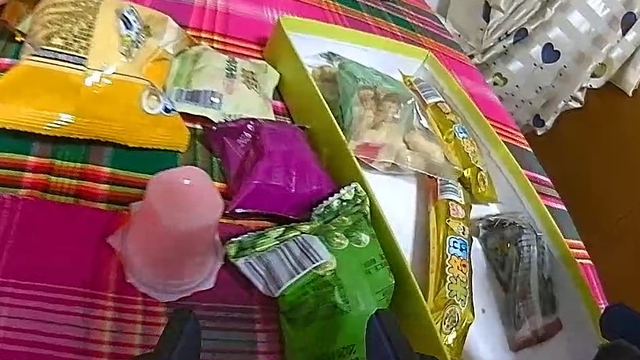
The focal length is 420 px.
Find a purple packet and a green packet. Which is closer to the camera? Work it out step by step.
Purple packet: pixel (273, 169), depth ≈ 17.7 cm
Green packet: pixel (325, 267), depth ≈ 14.8 cm
Compare the depths: 14.8 < 17.7
Answer: green packet
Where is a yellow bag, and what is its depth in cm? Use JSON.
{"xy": [91, 71], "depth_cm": 15.7}
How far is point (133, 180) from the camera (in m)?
0.19
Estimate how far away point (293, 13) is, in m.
0.35
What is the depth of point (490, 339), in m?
0.20
